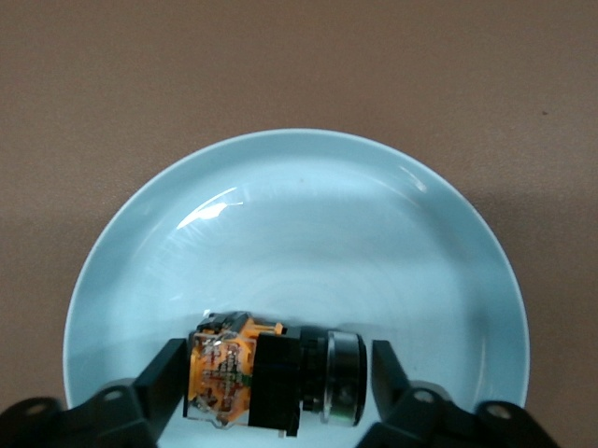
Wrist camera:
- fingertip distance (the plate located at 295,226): 0.06 m
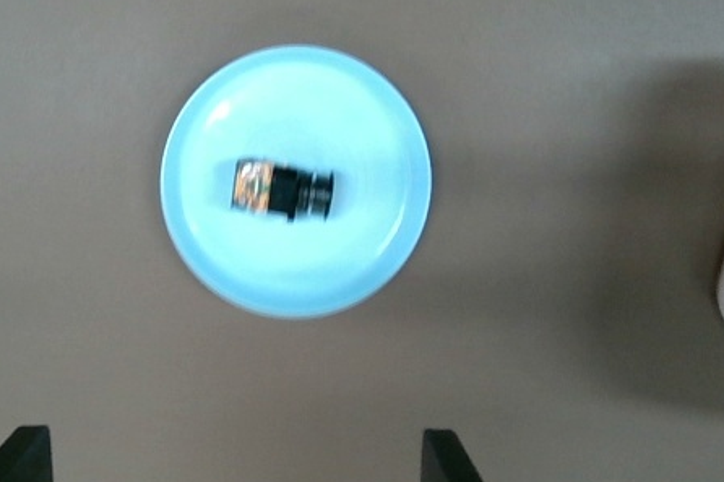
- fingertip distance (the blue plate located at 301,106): 0.31 m
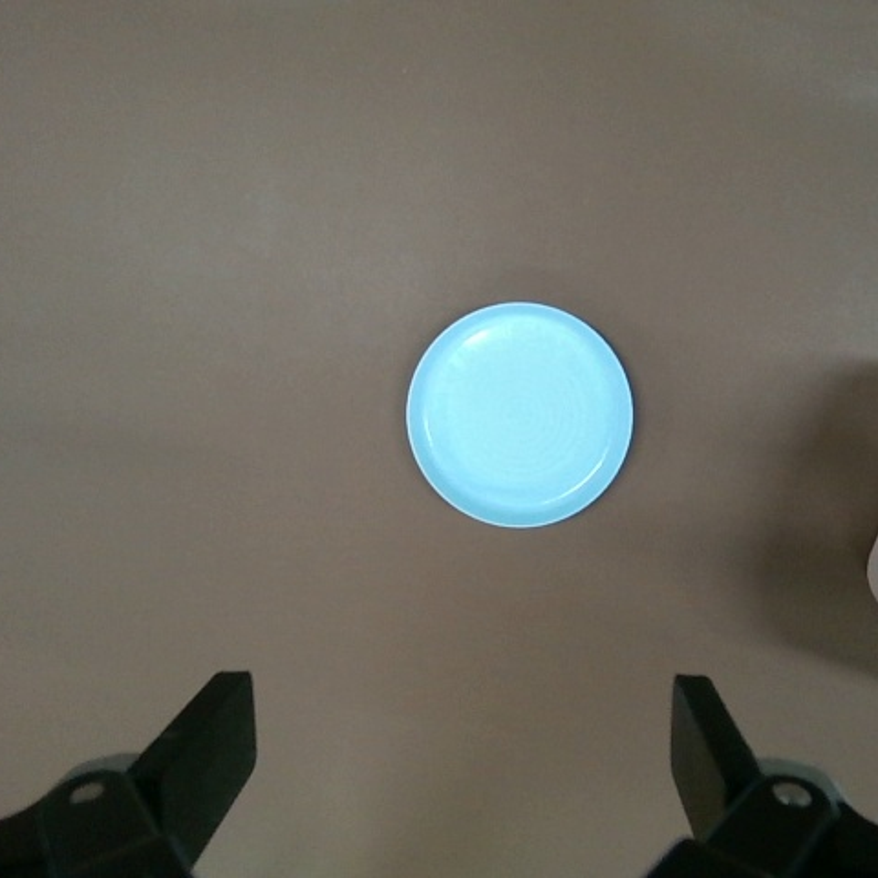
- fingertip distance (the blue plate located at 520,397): 0.44 m
